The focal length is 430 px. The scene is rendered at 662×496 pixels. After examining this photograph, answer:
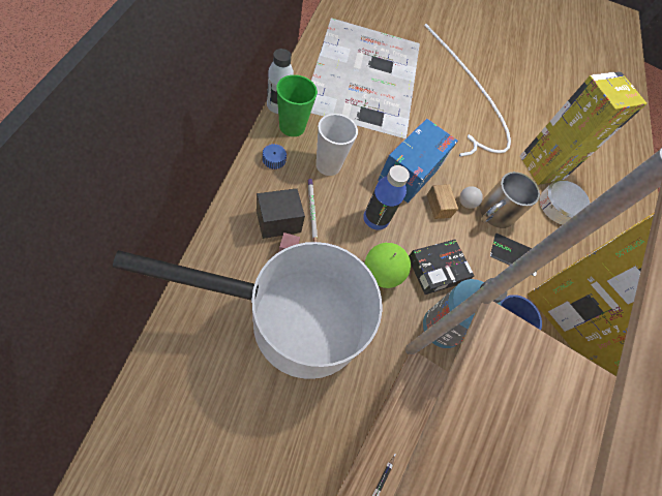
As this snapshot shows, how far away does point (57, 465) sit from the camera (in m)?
0.855

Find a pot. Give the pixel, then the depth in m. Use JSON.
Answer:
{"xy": [294, 304], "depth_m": 0.642}

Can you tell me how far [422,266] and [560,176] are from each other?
1.250ft

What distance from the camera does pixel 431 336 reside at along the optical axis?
0.556 meters

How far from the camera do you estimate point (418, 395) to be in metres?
0.611

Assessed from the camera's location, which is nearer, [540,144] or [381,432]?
[381,432]

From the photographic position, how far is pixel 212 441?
545 mm

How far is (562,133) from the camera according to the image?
0.764m

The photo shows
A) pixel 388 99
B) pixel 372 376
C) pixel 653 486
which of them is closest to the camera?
pixel 653 486

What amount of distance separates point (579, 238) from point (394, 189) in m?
0.347

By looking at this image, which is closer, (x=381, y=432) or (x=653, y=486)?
(x=653, y=486)

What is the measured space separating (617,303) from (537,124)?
48.4cm

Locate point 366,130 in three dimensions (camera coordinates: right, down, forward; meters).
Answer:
(0.069, -0.228, 0.832)

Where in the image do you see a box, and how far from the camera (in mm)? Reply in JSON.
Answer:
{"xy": [420, 156], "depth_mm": 727}

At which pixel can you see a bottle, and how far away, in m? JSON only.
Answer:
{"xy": [276, 74], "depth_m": 0.738}

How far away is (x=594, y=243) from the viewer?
2.628ft

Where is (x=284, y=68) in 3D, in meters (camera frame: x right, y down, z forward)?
(-0.078, -0.307, 0.731)

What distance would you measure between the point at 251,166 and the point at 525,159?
1.774ft

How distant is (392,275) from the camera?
0.635m

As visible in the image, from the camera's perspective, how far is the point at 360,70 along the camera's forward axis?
0.906 meters
